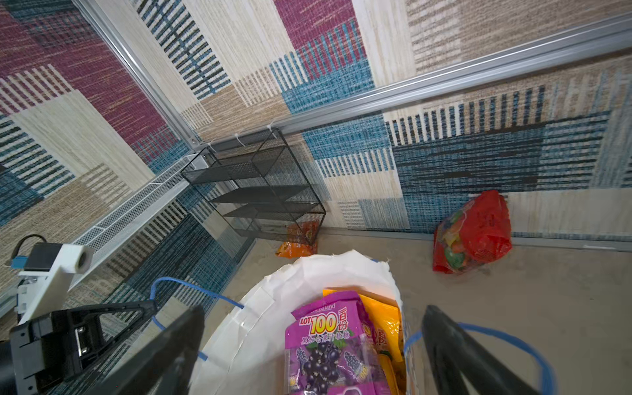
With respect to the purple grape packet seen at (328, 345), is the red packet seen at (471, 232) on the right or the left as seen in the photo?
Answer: right
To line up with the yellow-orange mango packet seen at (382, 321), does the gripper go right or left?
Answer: right
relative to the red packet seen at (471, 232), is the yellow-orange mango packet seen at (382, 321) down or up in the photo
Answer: down
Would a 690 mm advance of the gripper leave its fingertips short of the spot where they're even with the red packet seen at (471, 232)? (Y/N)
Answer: N
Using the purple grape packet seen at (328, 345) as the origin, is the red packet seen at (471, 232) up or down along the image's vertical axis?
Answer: up
